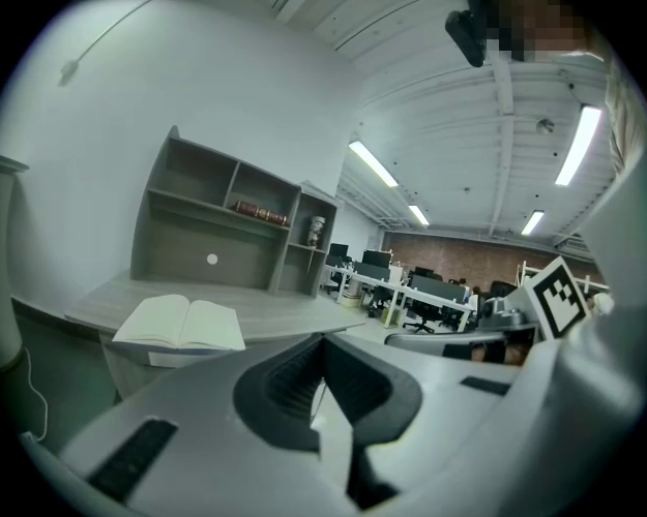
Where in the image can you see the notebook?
(182, 325)

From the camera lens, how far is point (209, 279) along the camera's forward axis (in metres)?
0.560

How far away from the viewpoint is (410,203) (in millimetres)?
3064

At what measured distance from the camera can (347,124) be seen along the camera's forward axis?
0.908 m

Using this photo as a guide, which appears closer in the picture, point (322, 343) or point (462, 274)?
point (322, 343)

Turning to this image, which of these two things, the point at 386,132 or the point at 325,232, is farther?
the point at 386,132

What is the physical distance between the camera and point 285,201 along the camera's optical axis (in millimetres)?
719

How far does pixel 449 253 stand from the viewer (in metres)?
3.633

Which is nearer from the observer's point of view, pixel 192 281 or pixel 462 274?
pixel 192 281

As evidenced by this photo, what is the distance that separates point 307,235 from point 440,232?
14.808 ft

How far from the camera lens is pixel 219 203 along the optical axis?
0.534 m

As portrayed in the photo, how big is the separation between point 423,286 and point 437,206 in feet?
7.125

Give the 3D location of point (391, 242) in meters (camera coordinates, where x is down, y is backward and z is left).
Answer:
(-0.497, -4.583, -2.108)

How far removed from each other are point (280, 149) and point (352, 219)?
10.857 feet

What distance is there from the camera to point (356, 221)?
12.789 feet

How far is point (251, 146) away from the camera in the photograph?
1.908ft

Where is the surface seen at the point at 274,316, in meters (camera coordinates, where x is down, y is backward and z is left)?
(0.181, -0.455, 0.150)

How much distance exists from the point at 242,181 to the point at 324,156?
520 millimetres
